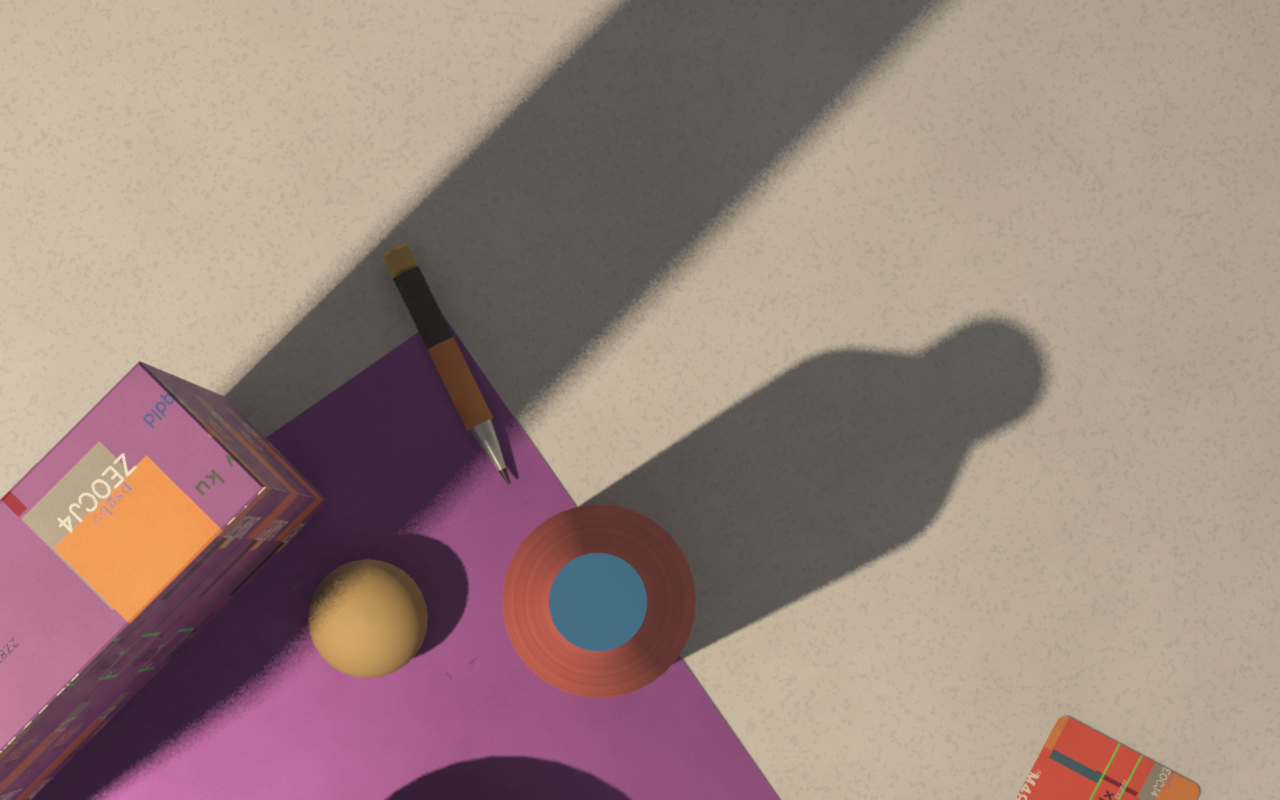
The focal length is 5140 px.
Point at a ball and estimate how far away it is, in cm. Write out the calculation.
Position in the image: (367, 618)
Opposite edges: (335, 569), (400, 667)
Size in the image = sqrt((400 - 335)^2 + (667 - 569)^2) = 118 px
Actual size: about 3.9 cm
Depth = focal length * actual size / size in the image = 5140 * 3.9 / 118 = 169.9 cm
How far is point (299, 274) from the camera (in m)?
1.743
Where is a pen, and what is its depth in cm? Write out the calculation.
Position in the image: (444, 352)
Opposite edges: (393, 248), (509, 483)
Size in the image = sqrt((509 - 393)^2 + (483 - 248)^2) = 262 px
Actual size: about 8.8 cm
Depth = focal length * actual size / size in the image = 5140 * 8.8 / 262 = 172.6 cm
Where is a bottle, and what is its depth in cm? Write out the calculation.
Position in the image: (599, 601)
Opposite edges: (502, 601), (695, 601)
Size in the image = 695 - 502 = 193 px
Actual size: about 6.1 cm
Depth = focal length * actual size / size in the image = 5140 * 6.1 / 193 = 162.5 cm
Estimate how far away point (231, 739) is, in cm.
173.7
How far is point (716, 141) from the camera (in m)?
1.745
